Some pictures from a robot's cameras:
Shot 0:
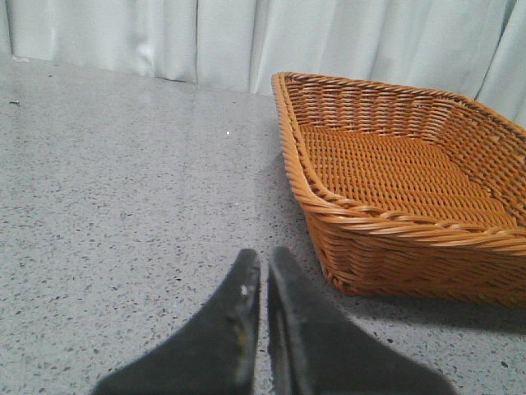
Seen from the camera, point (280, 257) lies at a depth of 104 mm.
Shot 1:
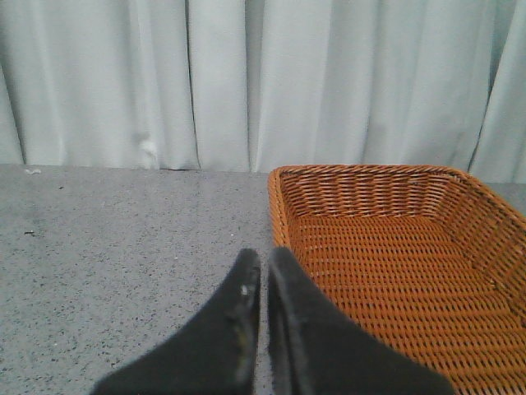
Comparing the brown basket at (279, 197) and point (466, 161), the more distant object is point (466, 161).
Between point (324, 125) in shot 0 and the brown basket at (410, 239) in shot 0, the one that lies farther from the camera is point (324, 125) in shot 0.
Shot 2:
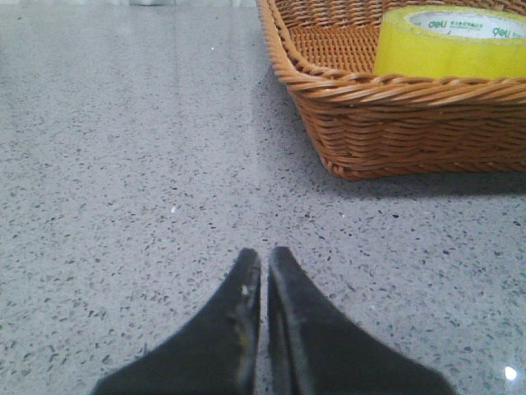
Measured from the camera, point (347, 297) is 163 mm away.
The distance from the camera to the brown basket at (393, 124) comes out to 190 mm.
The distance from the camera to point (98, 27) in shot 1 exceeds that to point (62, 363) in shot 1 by 256 mm.
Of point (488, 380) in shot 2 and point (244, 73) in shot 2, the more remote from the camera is point (244, 73) in shot 2.
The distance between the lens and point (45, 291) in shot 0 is 207 mm.
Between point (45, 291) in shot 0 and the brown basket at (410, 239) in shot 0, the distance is 180 mm.
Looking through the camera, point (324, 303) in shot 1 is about 80 mm away.
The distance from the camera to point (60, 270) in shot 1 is 399 mm.
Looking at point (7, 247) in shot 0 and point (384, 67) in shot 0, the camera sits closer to point (7, 247) in shot 0.
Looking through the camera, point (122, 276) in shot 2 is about 171 mm away.
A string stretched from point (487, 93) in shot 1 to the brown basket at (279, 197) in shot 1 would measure 372 mm.
